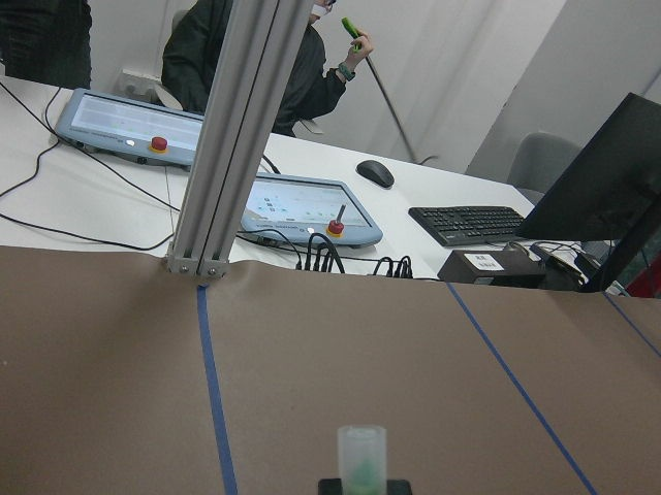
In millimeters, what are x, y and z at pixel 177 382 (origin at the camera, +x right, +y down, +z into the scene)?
(-142, 122, 443)

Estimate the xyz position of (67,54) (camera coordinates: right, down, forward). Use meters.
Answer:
(-0.639, -0.476, 1.161)

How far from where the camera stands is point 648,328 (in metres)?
0.91

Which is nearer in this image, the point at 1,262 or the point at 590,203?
the point at 1,262

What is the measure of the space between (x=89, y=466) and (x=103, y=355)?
106 millimetres

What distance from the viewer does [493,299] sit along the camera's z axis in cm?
77.7

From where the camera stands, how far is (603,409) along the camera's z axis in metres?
0.65

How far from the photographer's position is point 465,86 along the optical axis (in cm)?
238.6

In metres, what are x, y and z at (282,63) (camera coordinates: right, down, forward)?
(-0.044, -0.170, 0.437)

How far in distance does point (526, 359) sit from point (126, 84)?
2218 mm

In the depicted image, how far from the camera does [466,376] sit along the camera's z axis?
601 millimetres

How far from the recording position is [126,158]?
0.90 m

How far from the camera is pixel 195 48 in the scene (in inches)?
61.77

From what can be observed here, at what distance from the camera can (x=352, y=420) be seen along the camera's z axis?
48.2 centimetres

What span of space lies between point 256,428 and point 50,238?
1.471 feet

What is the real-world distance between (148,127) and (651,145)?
98.9cm

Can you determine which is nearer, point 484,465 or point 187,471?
point 187,471

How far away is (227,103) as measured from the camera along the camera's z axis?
444mm

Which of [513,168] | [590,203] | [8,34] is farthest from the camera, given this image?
[513,168]

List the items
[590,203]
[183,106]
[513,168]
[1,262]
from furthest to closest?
[513,168] → [183,106] → [590,203] → [1,262]

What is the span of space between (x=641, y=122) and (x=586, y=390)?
0.49m

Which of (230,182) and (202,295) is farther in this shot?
(202,295)

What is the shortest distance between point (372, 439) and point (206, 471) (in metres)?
0.28
